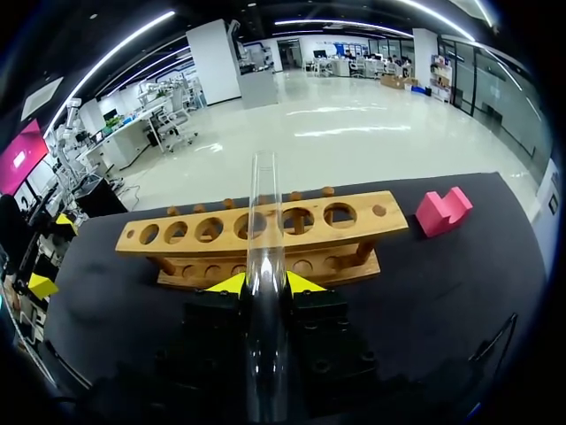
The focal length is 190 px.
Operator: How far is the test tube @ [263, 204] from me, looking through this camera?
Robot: About 12 centimeters
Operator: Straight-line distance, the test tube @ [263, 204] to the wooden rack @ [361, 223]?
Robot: About 6 centimeters
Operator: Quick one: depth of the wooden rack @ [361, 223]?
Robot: About 11 centimeters
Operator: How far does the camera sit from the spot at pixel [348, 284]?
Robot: About 16 centimeters
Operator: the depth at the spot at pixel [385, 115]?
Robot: About 237 centimeters
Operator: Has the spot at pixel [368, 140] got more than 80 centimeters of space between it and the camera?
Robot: Yes
